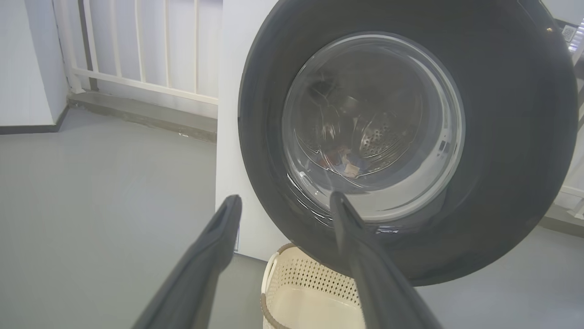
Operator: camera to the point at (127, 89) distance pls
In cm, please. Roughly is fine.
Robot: 148 centimeters
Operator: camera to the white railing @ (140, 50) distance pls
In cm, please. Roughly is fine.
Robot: 127 centimeters
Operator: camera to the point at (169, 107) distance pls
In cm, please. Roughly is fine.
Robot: 151 centimeters
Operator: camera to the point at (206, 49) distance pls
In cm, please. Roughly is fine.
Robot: 123 centimeters
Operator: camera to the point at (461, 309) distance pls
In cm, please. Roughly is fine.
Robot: 66 centimeters
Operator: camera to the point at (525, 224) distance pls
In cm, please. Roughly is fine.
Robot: 25 centimeters
